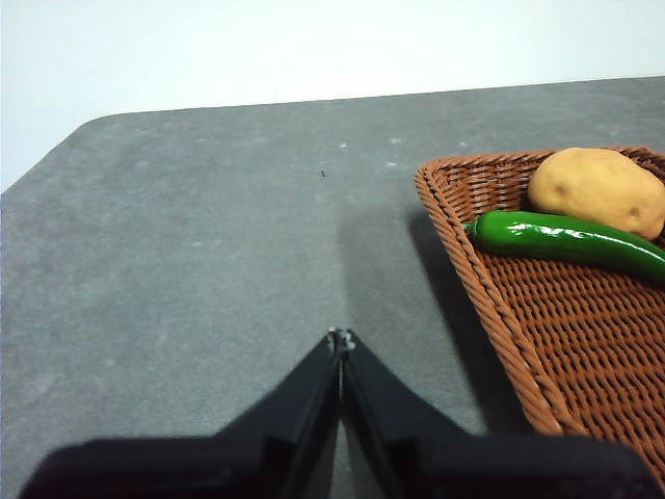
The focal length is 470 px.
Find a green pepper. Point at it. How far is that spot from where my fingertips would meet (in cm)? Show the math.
Where the fingertips would meet: pixel (340, 345), depth ~ 13.3 cm
Green pepper: pixel (530, 234), depth ~ 32.5 cm
Forward = object depth - fingertip depth = 32.5 - 13.3 = 19.2 cm
Right of the fingertips ~ 13.0 cm
Down from the fingertips ~ -3.8 cm
Distance = sqrt(forward**2 + right**2 + down**2) = sqrt(19.2**2 + 13.0**2 + (-3.8)**2) = 23.5 cm
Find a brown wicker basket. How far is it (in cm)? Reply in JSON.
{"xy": [576, 332], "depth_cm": 27.4}
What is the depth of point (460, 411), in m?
0.249
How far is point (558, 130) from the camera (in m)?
0.583
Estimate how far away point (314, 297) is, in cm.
33.3
